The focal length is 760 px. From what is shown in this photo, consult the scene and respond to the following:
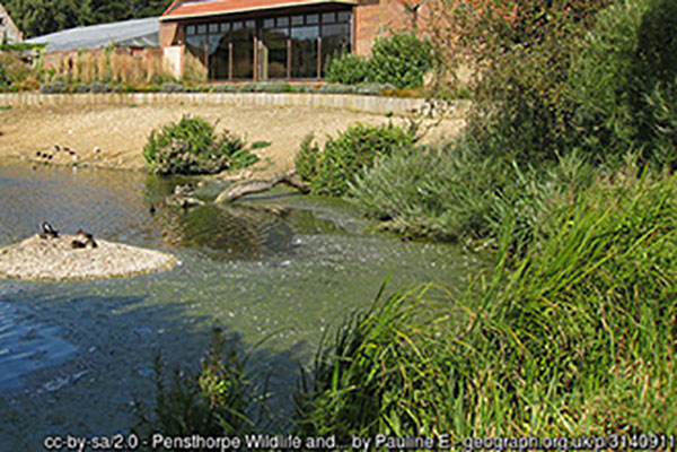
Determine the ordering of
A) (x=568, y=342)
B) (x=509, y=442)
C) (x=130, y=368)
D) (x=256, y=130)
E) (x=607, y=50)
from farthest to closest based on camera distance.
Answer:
(x=256, y=130)
(x=607, y=50)
(x=130, y=368)
(x=568, y=342)
(x=509, y=442)

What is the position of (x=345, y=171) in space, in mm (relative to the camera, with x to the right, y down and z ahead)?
(165, -1229, 17109)

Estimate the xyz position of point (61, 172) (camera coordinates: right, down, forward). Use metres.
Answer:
(-8.26, -1.60, 22.72)

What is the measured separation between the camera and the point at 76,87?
3194cm

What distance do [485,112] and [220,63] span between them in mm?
29567

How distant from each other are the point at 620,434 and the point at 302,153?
1498 centimetres

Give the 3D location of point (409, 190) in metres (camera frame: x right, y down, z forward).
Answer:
(1.17, -0.59, 12.60)

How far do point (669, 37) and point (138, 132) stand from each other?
20307mm

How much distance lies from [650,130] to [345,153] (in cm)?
818

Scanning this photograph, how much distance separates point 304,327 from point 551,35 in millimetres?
6261

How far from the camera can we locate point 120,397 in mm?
5566

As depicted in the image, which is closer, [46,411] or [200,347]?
[46,411]

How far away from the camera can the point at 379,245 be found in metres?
11.7

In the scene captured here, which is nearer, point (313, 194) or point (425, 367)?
point (425, 367)

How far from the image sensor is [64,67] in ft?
115

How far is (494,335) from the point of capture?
15.9ft

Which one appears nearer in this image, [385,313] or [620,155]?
[385,313]

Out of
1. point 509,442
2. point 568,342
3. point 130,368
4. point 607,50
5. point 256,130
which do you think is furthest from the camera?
point 256,130

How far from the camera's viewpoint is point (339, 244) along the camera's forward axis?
38.8ft

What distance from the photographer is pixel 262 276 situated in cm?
962

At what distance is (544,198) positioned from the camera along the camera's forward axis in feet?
30.2

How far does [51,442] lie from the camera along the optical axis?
492 cm

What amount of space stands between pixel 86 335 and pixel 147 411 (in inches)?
84.8
